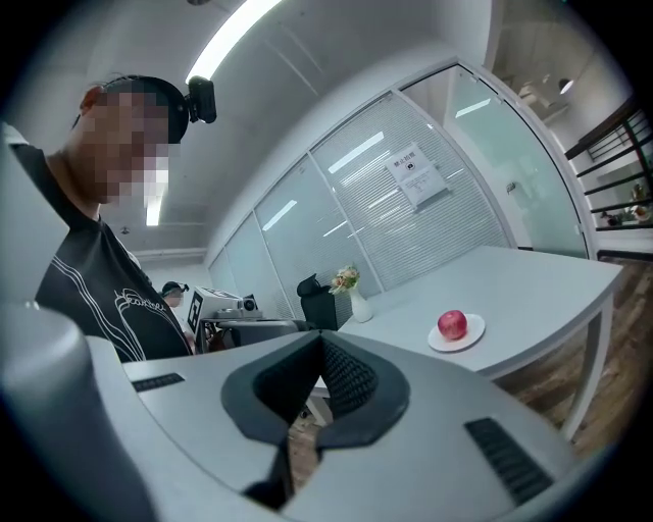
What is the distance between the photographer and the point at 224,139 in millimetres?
1925

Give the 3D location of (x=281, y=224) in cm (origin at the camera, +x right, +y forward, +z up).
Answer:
(-54.4, 178.9, 39.5)

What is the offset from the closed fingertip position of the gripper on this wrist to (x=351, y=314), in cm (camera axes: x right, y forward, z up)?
(24.6, 130.0, -49.0)

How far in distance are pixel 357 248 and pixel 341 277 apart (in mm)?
610

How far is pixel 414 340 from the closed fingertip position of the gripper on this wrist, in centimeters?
45.0

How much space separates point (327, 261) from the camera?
1522mm

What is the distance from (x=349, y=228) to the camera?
1.375m

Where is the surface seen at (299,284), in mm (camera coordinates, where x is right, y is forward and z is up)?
(-270, 1521, -275)

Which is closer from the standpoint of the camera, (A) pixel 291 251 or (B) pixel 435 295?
(B) pixel 435 295

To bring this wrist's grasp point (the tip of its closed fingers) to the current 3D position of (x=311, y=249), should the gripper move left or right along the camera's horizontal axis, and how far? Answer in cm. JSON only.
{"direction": "left", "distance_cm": 14.6}

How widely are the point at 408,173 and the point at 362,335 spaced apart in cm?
121.0

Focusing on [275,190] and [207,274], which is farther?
[207,274]

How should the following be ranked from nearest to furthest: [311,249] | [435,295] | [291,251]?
[435,295] → [311,249] → [291,251]

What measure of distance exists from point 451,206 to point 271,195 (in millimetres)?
1910

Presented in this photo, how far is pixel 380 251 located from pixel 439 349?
102.1cm

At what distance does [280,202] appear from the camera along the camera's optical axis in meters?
1.771

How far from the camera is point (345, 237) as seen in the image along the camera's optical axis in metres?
1.401

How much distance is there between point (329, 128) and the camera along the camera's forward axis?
4.332ft

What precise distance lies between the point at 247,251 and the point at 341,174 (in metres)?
1.714

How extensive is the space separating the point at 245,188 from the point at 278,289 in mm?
1648

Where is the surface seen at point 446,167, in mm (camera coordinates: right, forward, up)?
(927, 912, 696)

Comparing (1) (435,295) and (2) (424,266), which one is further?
(2) (424,266)

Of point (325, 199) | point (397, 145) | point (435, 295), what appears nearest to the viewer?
point (435, 295)

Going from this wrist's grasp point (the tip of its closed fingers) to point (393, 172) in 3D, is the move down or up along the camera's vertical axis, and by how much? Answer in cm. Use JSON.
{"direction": "up", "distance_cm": 75.3}

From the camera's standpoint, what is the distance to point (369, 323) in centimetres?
72.8

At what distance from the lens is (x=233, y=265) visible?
96.37 inches

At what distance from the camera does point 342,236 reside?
141.6 centimetres
